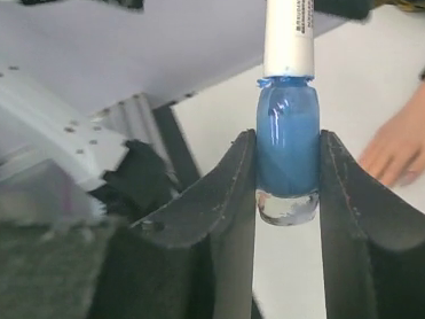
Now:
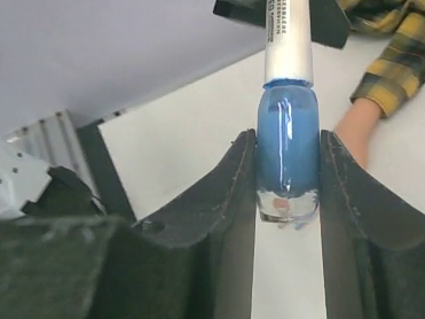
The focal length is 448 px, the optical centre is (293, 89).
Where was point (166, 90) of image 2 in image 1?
[234, 72]
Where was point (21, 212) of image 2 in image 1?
[101, 181]
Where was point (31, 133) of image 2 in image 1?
[112, 113]
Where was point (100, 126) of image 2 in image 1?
[173, 107]
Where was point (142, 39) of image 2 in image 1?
[211, 23]
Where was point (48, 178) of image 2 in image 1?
[125, 150]
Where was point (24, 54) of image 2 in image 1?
[104, 39]
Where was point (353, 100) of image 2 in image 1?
[423, 77]
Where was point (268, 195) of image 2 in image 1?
moved
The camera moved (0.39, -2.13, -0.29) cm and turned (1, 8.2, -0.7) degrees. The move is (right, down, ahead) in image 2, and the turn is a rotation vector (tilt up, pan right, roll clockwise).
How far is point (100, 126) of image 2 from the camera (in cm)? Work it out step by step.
In image 1: (173, 107)
Lens distortion: small
Corrected for the turn = (173, 107) rotated by (-1, -8.2, 0.7) degrees = (101, 114)
Shift in y = 114 − 126 = -12 px
Pixels from centre = 114 − 89 = 25 px
Depth = (focal length × move down − pixels from centre × move ahead) ÷ shift = (448 × (-2.13) − 25 × (-0.29)) ÷ (-12) = (-954.24 − (-7.25)) ÷ (-12) = -946.99 ÷ (-12) = 78.9 cm
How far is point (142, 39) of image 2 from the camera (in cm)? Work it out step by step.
In image 1: (211, 23)
Lens distortion: small
Corrected for the turn = (211, 23) rotated by (-1, -8.2, 0.7) degrees = (144, 27)
Shift in y = 27 − 39 = -12 px
Pixels from centre = 27 − 89 = -62 px
Depth = (focal length × move down − pixels from centre × move ahead) ÷ shift = (448 × (-2.13) − (-62) × (-0.29)) ÷ (-12) = (-954.24 − 17.98) ÷ (-12) = -972.22 ÷ (-12) = 81.0 cm
